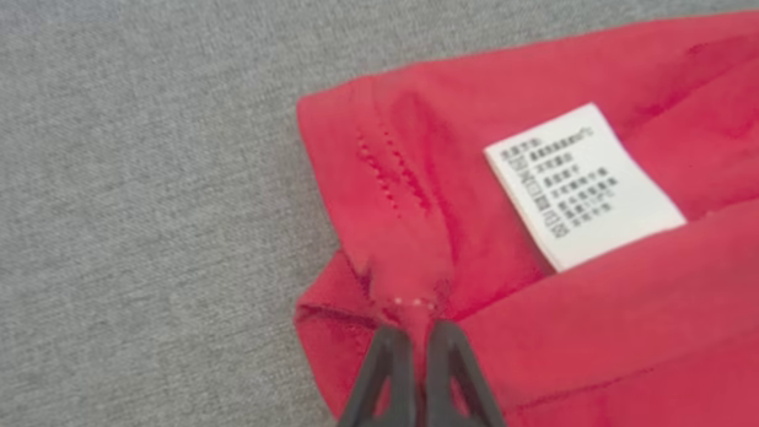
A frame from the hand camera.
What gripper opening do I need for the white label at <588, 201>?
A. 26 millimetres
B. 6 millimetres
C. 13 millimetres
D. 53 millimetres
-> A.
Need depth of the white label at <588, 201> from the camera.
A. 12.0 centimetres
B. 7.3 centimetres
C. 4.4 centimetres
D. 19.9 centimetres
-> A.
